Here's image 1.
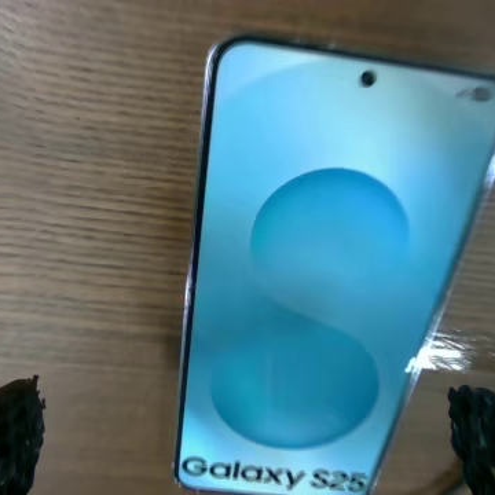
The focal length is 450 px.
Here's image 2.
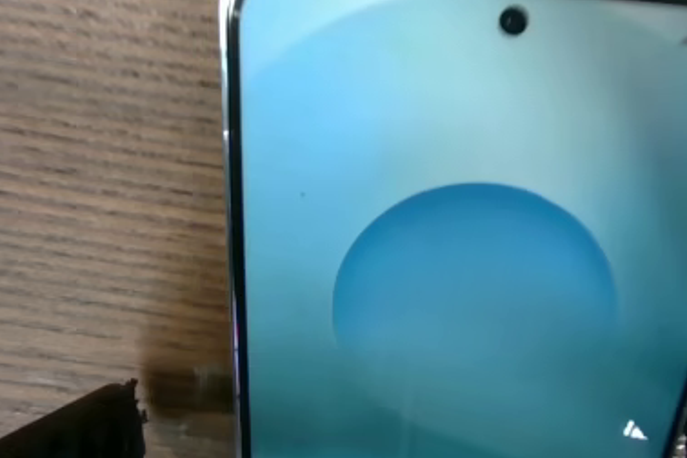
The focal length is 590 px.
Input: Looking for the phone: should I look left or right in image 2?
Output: right
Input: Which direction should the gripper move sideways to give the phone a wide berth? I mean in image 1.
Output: left
